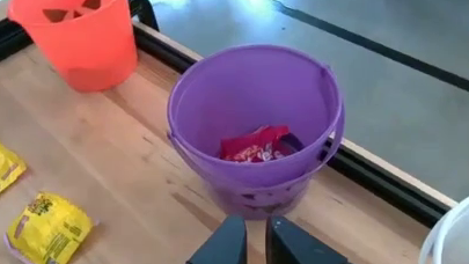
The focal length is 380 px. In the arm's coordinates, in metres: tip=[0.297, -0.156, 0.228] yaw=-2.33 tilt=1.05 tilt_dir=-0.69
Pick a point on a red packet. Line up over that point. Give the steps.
Red packet: pixel (254, 146)
Where the gripper would land: below the picture
Offset right in the picture ≈ -0.004 m
Offset up in the picture ≈ 0.213 m
Picture right, in the arm's axes = (cos(yaw), sin(yaw)) = (cos(-2.33), sin(-2.33)) = (-0.688, -0.725)
Picture up, in the arm's axes = (-sin(yaw), cos(yaw)) = (0.725, -0.688)
Move = offset right × picture right + offset up × picture up = -0.004 × (-0.688, -0.725) + 0.213 × (0.725, -0.688) = (0.157, -0.144) m
New position = tip + move = (0.297, -0.156) + (0.157, -0.144) = (0.454, -0.300) m
Length of the move = √(0.157² + (-0.144)²) = 0.213 m
Lined up before the move (within 0.02 m)? 0.213 ≥ 0.02, so no
